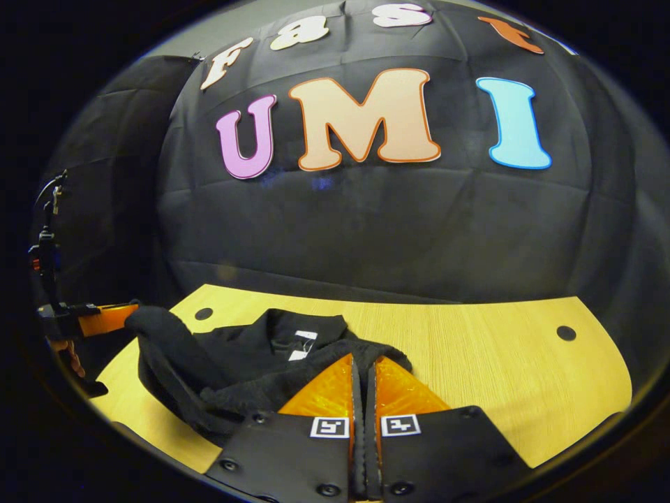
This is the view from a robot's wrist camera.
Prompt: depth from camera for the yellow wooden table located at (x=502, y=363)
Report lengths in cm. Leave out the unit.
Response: 23.2

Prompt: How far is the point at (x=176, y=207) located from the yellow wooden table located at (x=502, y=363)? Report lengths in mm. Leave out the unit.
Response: 1152

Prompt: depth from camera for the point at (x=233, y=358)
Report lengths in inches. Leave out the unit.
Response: 12.1

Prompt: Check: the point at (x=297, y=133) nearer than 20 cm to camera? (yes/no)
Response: no

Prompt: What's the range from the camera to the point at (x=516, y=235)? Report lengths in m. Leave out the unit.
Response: 0.405

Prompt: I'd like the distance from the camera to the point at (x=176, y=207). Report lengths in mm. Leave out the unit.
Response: 789

